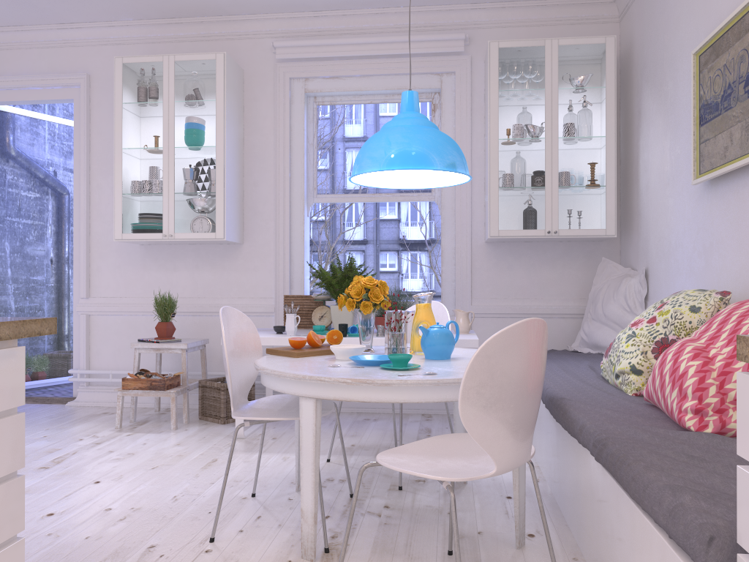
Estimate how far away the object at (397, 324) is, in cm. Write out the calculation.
Endpoints: (401, 290), (394, 353)
True size ≈ 25.8 cm
Apparent size = sqrt((401 - 394)^2 + (353 - 290)^2) = 63 px
Focal length ≈ 650 px
Depth = focal length * true size / apparent size = 650 * 25.8 / 63 = 266.2 cm
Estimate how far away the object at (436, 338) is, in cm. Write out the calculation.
Endpoints: (418, 330), (459, 330)
True size ≈ 16.5 cm
Apparent size = 459 - 418 = 41 px
Depth = focal length * true size / apparent size = 650 * 16.5 / 41 = 261.6 cm
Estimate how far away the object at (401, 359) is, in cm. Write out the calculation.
Endpoints: (388, 356), (412, 356)
True size ≈ 8.6 cm
Apparent size = 412 - 388 = 24 px
Depth = focal length * true size / apparent size = 650 * 8.6 / 24 = 232.9 cm
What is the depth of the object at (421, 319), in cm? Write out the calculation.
Endpoints: (426, 292), (421, 352)
True size ≈ 26.0 cm
Apparent size = sqrt((426 - 421)^2 + (352 - 292)^2) = 60 px
Depth = focal length * true size / apparent size = 650 * 26.0 / 60 = 281.7 cm
